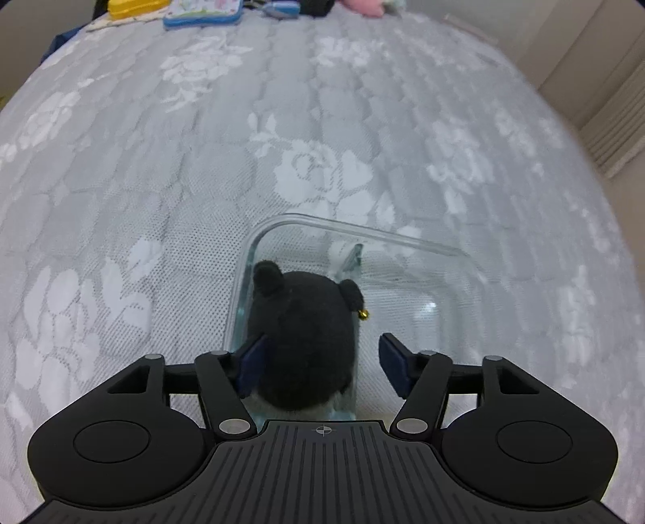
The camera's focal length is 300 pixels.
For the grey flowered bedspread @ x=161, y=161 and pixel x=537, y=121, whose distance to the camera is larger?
pixel x=537, y=121

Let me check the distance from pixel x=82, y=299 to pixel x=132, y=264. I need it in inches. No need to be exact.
2 inches

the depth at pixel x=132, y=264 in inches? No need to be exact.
8 inches

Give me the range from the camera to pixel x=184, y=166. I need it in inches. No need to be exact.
10 inches

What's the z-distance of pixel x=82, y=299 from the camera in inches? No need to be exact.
7 inches

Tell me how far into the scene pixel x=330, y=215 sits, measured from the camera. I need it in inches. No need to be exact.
11 inches

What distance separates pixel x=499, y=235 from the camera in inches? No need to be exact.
13 inches

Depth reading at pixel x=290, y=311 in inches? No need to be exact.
6 inches

